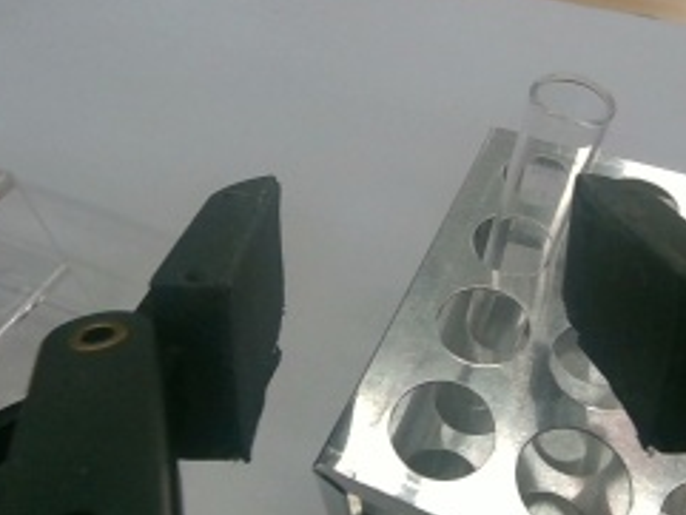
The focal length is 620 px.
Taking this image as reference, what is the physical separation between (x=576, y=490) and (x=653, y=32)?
11.83 inches

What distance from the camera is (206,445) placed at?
0.274 feet

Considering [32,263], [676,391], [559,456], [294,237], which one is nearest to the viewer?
[676,391]

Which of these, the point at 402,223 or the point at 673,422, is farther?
the point at 402,223

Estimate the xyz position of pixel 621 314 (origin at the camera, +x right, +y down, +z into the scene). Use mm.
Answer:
(39, 8, 84)

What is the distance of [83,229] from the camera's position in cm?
25.4

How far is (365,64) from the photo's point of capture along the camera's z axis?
0.317m

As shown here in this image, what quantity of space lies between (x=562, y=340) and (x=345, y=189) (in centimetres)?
15.2

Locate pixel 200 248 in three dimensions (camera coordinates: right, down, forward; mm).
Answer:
(-19, -1, 84)

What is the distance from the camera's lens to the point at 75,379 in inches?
2.62

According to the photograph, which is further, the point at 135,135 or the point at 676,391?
the point at 135,135

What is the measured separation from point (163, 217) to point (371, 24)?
6.69 inches

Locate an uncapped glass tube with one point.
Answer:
[556,194]

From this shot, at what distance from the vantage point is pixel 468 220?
142mm

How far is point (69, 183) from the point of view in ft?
0.892

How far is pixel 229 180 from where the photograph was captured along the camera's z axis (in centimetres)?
26.6

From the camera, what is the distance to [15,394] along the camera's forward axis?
0.658 ft

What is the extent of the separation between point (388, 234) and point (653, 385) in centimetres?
16.6
